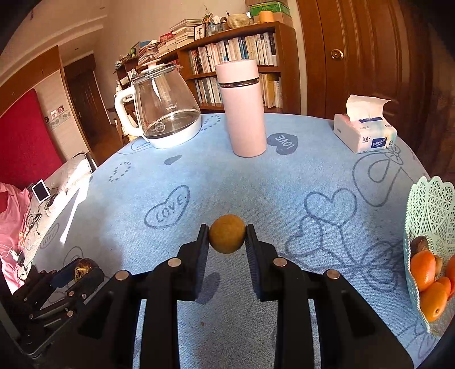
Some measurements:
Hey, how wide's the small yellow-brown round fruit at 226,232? Around 2.5 cm, I'd say.
